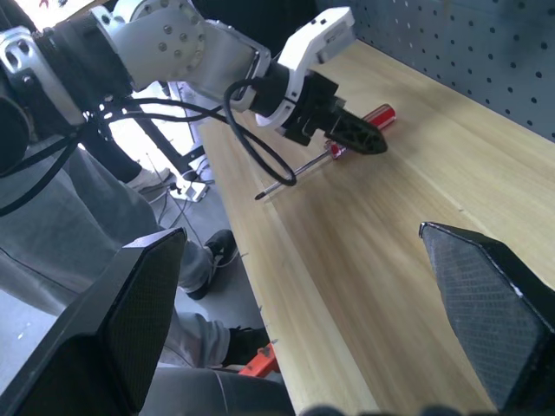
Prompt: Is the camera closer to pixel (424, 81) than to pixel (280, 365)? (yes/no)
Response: No

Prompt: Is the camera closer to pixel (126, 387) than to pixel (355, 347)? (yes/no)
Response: Yes

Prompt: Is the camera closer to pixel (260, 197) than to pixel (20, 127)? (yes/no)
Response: No

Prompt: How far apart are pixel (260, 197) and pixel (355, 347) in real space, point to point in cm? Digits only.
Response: 19.6

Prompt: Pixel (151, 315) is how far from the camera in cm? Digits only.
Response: 7.7

